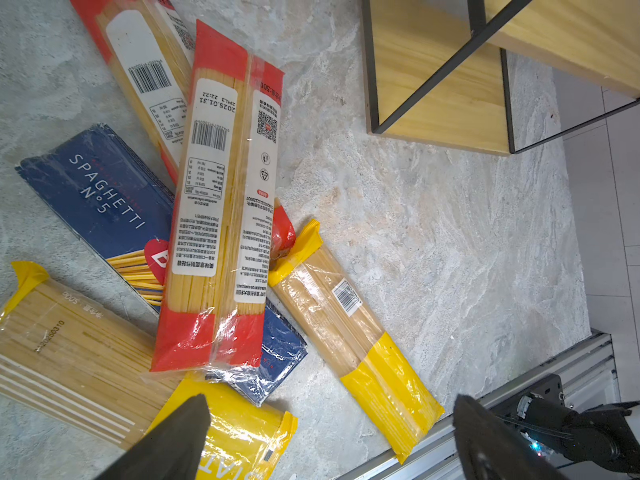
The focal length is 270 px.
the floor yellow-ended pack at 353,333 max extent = 28.2 cm.
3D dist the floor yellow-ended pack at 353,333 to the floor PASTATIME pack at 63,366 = 25.8 cm.
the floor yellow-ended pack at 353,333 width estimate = 7.9 cm.
